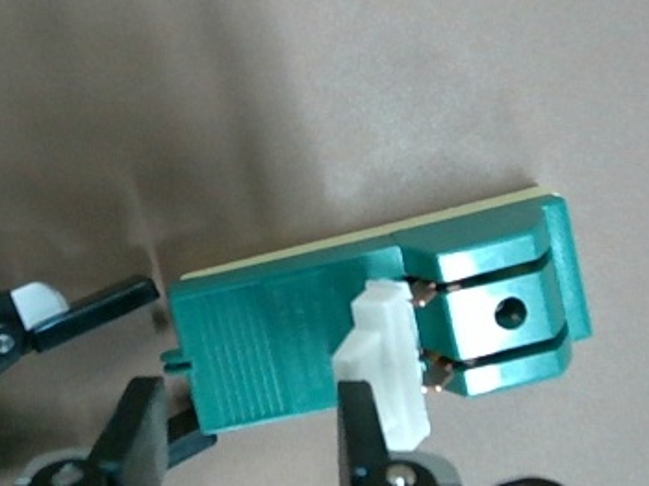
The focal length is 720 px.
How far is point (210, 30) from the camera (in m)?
0.224
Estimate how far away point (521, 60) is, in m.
0.227
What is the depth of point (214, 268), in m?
0.228
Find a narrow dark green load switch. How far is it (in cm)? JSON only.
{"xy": [488, 266], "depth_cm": 18.5}
